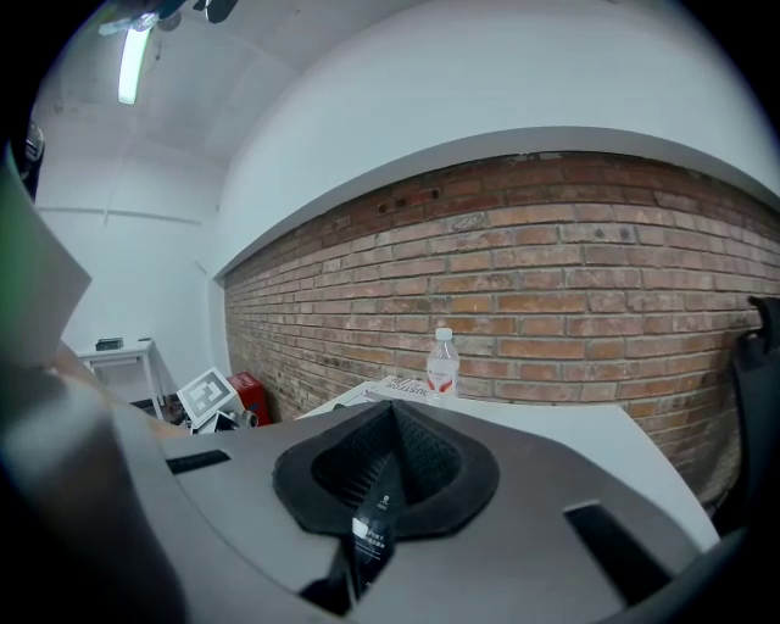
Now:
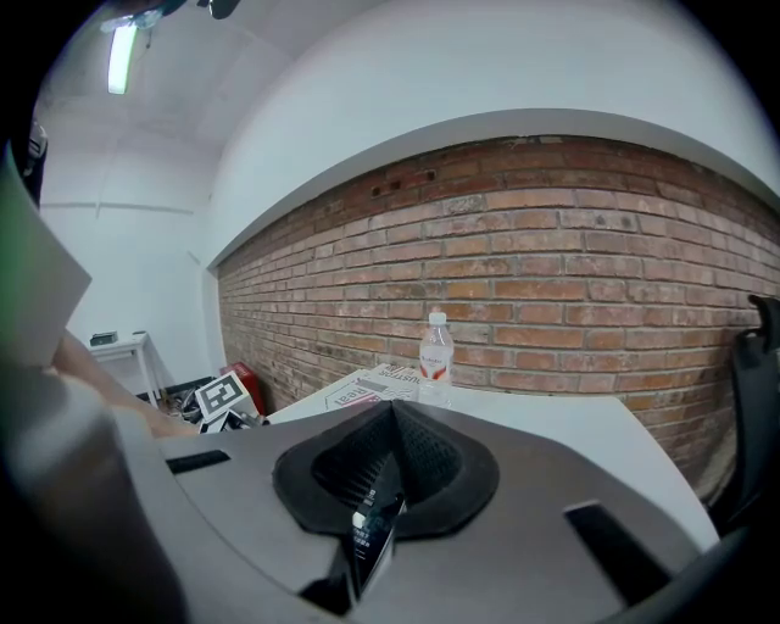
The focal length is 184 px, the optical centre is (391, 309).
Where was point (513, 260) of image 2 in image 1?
[515, 275]
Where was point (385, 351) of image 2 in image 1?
[392, 363]
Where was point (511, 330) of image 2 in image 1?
[514, 343]
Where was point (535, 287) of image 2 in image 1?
[537, 300]
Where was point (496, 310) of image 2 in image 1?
[500, 323]
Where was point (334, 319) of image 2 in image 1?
[341, 332]
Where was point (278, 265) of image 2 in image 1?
[286, 277]
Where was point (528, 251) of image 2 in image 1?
[529, 266]
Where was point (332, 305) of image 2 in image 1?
[339, 318]
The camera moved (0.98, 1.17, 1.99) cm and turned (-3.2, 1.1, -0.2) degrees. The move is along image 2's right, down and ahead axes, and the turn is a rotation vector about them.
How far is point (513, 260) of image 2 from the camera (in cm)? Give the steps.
In image 1: (515, 275)
Lens distortion: too large to triangulate
Depth ≈ 40.1 cm
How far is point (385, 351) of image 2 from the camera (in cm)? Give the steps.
In image 1: (392, 363)
Lens distortion: small
With the camera's turn undone = (392, 363) rotated by (3.2, -1.1, 0.2) degrees = (388, 352)
Disparity in x = 388 - 385 = 3 px, too small to triangulate
Depth ≈ 60.3 cm
